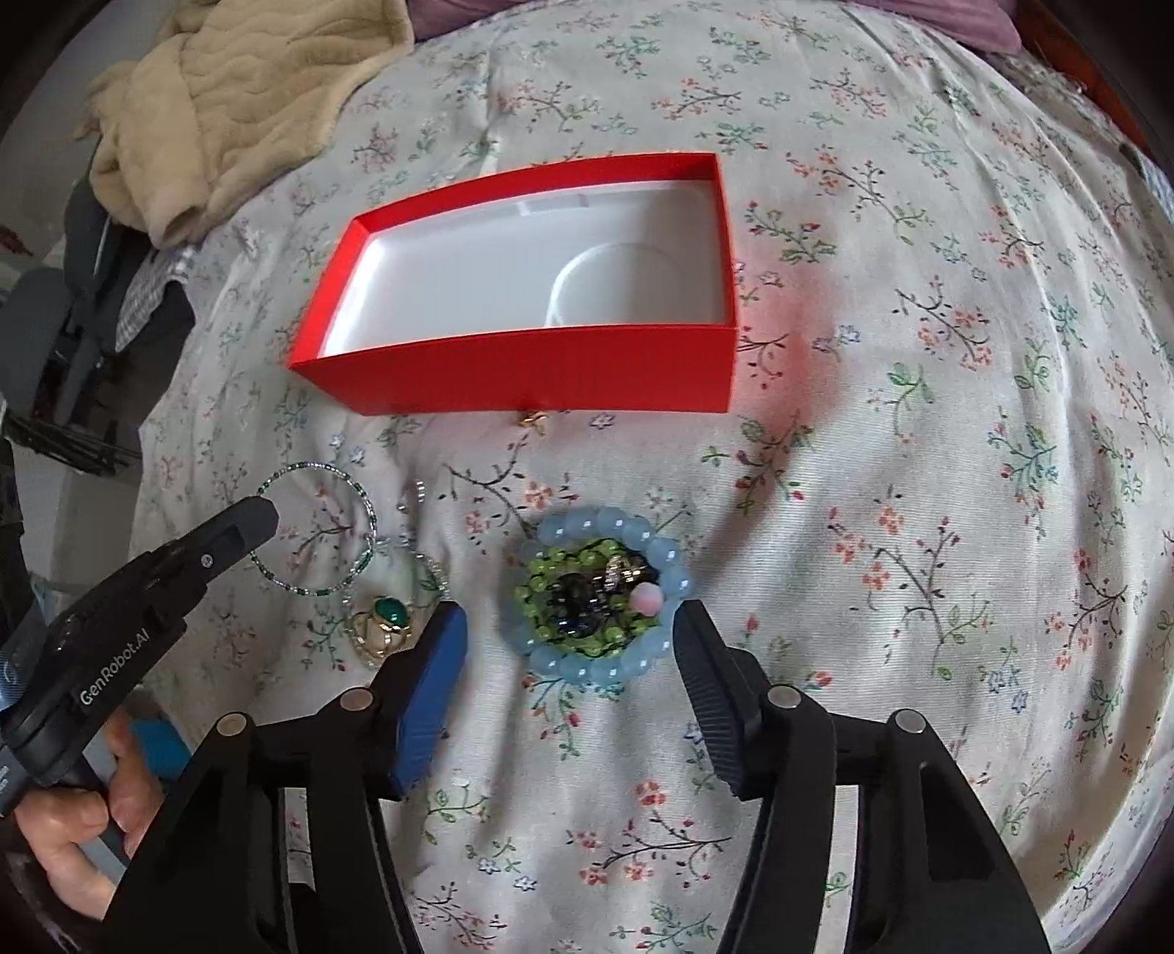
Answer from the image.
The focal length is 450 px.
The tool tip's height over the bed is 30mm.
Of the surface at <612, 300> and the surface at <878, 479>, the surface at <878, 479> is lower.
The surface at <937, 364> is 0mm above the bed.
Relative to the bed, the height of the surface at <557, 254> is 28mm.
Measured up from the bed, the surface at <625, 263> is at 26mm.
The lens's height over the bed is 159mm.
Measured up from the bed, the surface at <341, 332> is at 37mm.
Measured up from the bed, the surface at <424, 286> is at 30mm.
